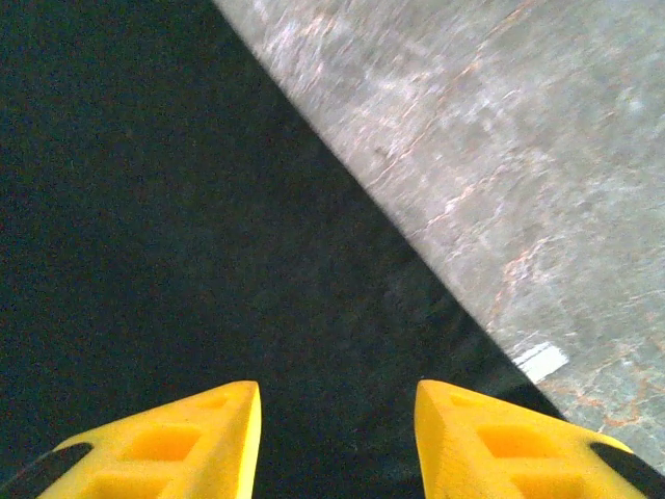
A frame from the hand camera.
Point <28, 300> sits 21 centimeters from the camera.
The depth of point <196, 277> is 20 centimeters.
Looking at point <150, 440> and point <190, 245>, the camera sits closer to point <150, 440>.
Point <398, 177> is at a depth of 19 centimeters.
